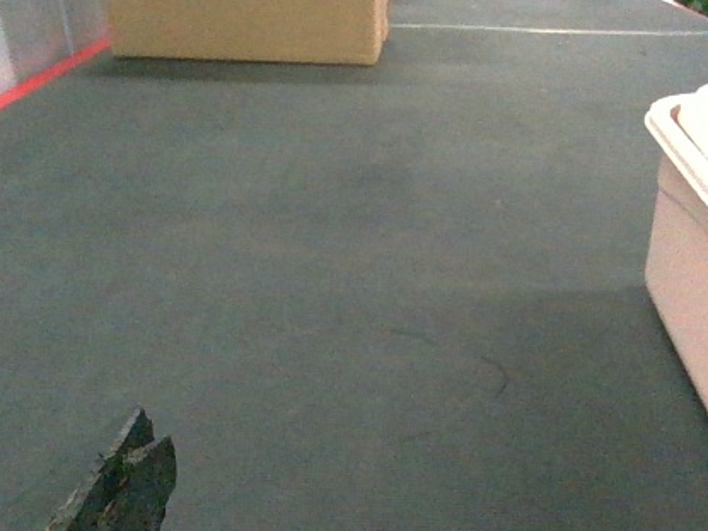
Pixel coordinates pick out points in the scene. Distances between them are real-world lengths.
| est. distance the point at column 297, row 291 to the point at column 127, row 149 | 39.6 cm. |
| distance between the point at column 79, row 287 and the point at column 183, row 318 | 10.2 cm. |
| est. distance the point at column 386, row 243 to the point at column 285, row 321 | 14.6 cm. |
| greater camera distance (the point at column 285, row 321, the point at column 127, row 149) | The point at column 127, row 149. |
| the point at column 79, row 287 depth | 55.9 cm. |
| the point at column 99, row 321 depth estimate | 51.5 cm. |
